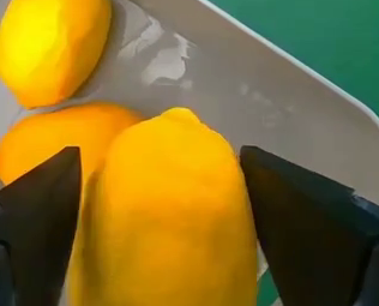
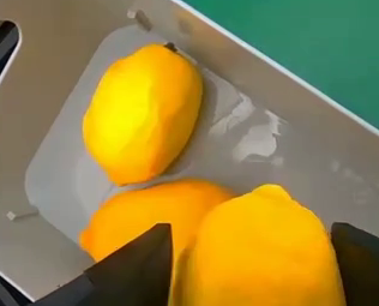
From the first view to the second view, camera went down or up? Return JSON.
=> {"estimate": "up"}
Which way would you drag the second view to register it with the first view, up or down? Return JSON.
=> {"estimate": "up"}
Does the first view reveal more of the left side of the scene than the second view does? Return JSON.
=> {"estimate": "no"}
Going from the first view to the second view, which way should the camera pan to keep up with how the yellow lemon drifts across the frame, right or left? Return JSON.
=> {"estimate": "right"}
